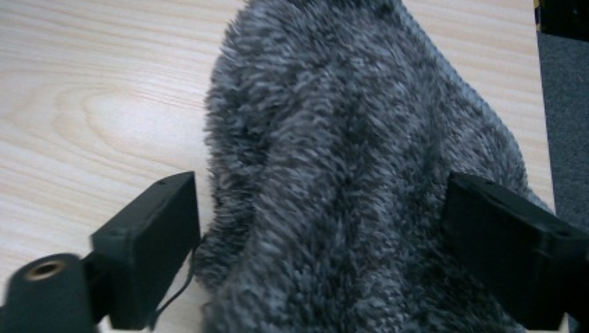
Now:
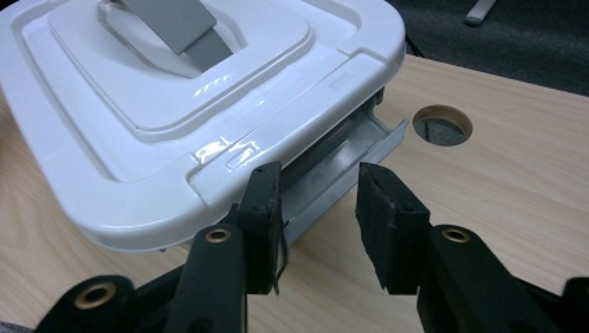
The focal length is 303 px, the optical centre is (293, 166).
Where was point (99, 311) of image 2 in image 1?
on the gripper
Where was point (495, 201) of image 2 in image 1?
out of view
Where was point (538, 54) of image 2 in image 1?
out of view
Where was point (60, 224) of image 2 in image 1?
out of view
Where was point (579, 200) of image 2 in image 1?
out of view
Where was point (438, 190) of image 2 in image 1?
out of view
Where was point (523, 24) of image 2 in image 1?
out of view
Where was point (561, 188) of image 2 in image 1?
out of view
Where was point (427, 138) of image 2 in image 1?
out of view
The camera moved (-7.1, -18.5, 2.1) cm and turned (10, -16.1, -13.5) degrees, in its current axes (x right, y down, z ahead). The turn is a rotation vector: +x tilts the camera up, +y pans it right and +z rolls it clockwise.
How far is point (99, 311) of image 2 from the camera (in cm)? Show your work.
Same point in image 1: it moves with the camera, so can't triangulate
Depth by eye: about 5.2 cm
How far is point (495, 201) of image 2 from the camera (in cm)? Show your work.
Same point in image 1: out of view, so can't triangulate
Depth by eye: about 22.3 cm
